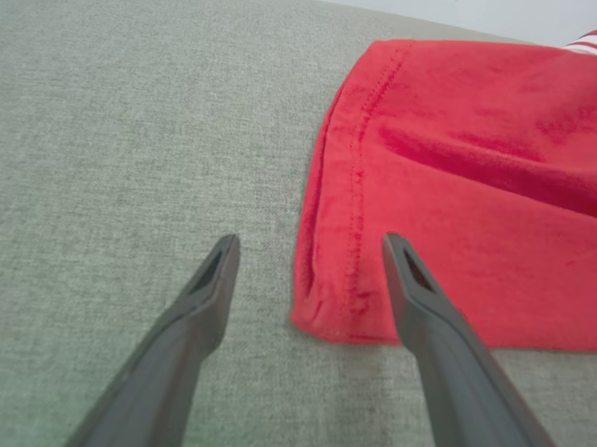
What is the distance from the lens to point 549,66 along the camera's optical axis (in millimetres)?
175

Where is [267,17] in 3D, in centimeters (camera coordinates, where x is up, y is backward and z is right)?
(14.1, -23.9, -2.2)

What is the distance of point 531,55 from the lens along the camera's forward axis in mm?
176

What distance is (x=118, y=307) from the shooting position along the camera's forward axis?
10.5 centimetres

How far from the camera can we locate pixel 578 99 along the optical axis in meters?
0.168

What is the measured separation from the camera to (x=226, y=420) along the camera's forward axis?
0.095m

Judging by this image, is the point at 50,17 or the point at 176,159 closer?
the point at 176,159

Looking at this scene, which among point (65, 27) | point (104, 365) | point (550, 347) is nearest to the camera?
point (104, 365)

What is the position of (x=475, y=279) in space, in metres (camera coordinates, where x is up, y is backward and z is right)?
(-0.020, -0.127, 0.062)

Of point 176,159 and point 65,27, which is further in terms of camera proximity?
point 65,27

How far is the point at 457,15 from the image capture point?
48.9 centimetres

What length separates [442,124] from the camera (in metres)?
0.164

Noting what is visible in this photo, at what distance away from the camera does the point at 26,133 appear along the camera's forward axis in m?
0.134

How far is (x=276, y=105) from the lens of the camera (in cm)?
16.9

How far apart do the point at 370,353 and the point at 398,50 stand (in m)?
0.140

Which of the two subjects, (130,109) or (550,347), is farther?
(130,109)

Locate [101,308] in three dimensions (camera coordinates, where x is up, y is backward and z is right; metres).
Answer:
(-0.025, -0.104, -0.057)

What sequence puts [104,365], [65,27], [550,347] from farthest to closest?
[65,27] → [550,347] → [104,365]

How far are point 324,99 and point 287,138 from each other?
0.127ft

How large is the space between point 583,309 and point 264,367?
0.382 ft

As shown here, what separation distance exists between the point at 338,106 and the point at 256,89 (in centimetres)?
4.3

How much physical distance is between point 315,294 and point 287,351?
1.8 cm

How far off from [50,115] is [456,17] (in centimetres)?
53.9
